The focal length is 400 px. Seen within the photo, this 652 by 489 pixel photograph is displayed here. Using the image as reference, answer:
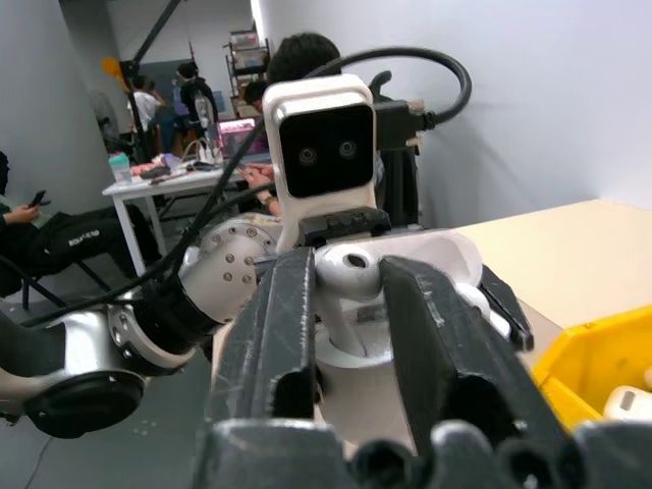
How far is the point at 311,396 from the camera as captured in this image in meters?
0.061

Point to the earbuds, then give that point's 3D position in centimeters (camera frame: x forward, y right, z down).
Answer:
[348, 267], at (10.1, 0.7, 0.6)

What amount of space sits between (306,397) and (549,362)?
0.304 m

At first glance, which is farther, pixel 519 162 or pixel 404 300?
pixel 519 162

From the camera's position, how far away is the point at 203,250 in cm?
25.2

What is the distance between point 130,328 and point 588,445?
27.5 cm

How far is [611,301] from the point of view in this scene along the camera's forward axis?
0.459 meters

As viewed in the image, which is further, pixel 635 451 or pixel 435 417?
pixel 435 417

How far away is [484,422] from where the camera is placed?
0.204 feet

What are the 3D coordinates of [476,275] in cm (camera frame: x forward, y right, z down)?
(11.7, 4.5, 0.9)

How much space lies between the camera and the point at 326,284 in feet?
0.335

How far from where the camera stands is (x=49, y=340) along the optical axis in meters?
0.271

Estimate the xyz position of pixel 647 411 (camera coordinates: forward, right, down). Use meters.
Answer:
(0.284, 0.234, 0.119)

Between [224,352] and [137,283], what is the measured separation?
0.227 m

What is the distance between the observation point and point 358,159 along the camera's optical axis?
0.570 ft

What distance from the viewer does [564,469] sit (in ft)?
0.154

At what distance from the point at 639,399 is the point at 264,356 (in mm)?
351

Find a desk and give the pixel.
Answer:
(169, 184)

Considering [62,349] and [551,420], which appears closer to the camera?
[551,420]
